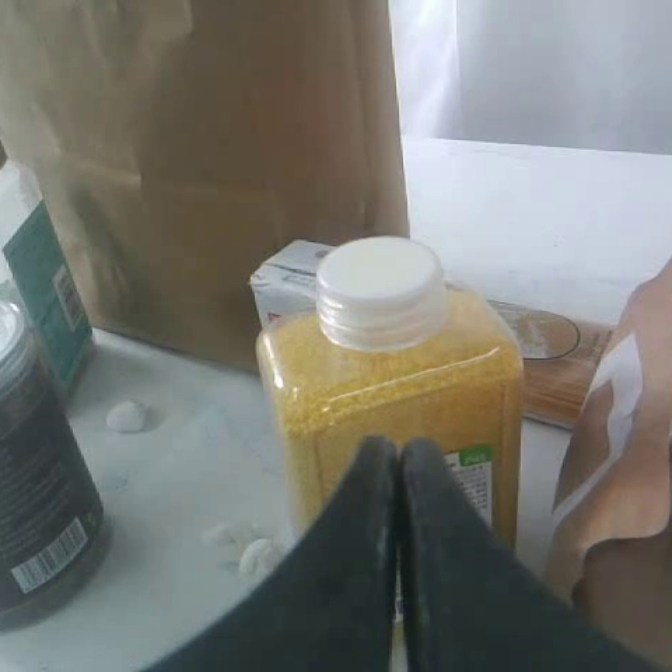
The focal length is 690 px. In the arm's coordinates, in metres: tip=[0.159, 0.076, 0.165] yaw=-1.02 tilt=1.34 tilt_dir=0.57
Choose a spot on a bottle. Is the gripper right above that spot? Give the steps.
Bottle: pixel (394, 385)
Where the gripper would land: below the picture
Offset right in the picture ≈ -0.002 m
Offset up in the picture ≈ 0.080 m
Picture right, in the arm's axes = (cos(yaw), sin(yaw)) = (cos(-1.02), sin(-1.02)) = (0.523, -0.852)
Picture up, in the arm's axes = (-sin(yaw), cos(yaw)) = (0.852, 0.523)
Move = offset right · picture right + offset up · picture up = -0.002 · (0.523, -0.852) + 0.080 · (0.852, 0.523) = (0.067, 0.044) m
New position = tip + move = (0.159, 0.076) + (0.067, 0.044) = (0.226, 0.120) m
Length of the move = √(0.067² + 0.044²) = 0.080 m
Lined up (within 0.02 m)? 0.080 ≥ 0.02, so no
